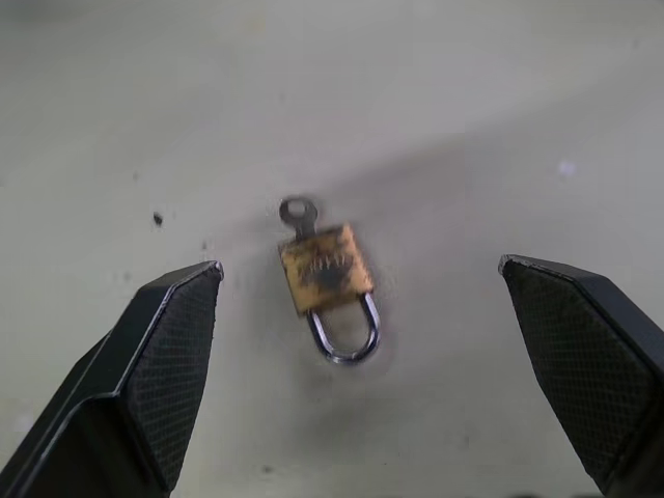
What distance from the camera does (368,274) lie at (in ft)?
0.379

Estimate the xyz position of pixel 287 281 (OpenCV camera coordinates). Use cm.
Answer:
(-1.1, 0.9, 11.6)

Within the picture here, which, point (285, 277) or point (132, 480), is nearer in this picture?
point (132, 480)

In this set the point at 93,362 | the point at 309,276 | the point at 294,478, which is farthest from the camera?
the point at 309,276

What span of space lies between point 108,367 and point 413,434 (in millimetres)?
66

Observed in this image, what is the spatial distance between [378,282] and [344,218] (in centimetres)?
2.2

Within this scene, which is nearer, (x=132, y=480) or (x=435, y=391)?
(x=132, y=480)

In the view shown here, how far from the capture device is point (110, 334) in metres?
0.067

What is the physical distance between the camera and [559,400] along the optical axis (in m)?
0.078

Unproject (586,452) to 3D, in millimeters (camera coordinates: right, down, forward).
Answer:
(45, 36, 70)

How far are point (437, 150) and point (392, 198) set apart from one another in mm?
23

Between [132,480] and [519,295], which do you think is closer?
[132,480]

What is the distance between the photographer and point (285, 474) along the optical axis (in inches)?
3.53

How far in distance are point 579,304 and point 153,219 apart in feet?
0.385

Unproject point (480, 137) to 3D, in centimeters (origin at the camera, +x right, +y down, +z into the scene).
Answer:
(5.0, -3.6, 13.2)

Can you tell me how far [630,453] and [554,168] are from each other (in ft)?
0.285

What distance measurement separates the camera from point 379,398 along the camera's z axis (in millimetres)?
99

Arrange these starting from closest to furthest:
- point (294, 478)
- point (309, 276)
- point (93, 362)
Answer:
1. point (93, 362)
2. point (294, 478)
3. point (309, 276)

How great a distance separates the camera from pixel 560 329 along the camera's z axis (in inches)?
3.04

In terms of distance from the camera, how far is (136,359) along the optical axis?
0.062 meters

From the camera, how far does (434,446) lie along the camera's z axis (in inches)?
3.53

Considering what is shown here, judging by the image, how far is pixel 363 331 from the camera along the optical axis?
0.110 metres

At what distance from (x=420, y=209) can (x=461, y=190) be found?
14mm
